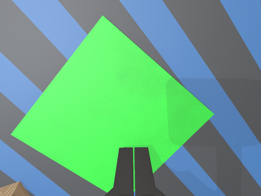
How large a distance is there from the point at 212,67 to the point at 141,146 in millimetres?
72

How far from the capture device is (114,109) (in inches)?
5.58

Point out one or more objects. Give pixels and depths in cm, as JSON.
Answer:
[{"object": "tile", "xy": [110, 109], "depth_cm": 14.2}]

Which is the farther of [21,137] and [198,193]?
[198,193]

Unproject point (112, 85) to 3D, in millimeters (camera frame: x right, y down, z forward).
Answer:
(-11, -8, 136)

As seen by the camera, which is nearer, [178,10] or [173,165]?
[178,10]

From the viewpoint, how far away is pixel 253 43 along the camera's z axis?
0.14 m

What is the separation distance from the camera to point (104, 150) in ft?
0.50

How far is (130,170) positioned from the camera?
0.13m

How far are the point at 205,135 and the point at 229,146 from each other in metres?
0.02

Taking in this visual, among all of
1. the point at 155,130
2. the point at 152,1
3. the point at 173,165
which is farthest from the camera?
the point at 173,165

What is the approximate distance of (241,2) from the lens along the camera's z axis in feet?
0.44

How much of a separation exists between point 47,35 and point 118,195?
3.91 inches

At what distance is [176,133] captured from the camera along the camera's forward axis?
0.15 metres

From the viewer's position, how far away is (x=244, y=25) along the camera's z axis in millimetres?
138

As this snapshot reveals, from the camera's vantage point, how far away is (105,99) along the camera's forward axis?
13.9 cm

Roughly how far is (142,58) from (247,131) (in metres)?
0.10

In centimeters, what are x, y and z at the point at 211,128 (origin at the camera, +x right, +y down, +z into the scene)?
(6.0, 2.3, 16.2)
